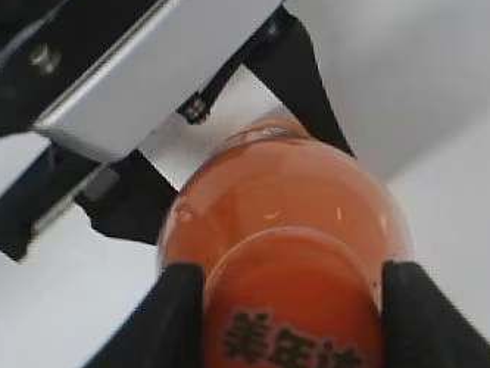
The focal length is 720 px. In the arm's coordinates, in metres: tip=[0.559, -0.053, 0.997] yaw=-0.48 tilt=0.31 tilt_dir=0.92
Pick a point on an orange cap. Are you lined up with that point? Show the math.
Orange cap: at (293, 349)
Where the gripper would land: (295, 320)
Offset right in the picture: about -0.001 m
Offset up in the picture: about -0.002 m
Picture right, in the arm's axes = (cos(yaw), sin(yaw)) = (cos(-0.48), sin(-0.48)) = (0.887, -0.462)
Picture up, in the arm's axes = (-sin(yaw), cos(yaw)) = (0.462, 0.887)
Move = offset right * picture right + offset up * picture up = -0.001 * (0.887, -0.462) + (-0.002) * (0.462, 0.887) = (-0.002, -0.001) m
New position = tip + move = (0.559, -0.053) + (-0.002, -0.001) = (0.557, -0.054) m
Length of the move = sqrt((-0.002)^2 + (-0.001)^2) = 0.002 m
Lined up (within 0.02 m)? 0.002 < 0.02, so yes
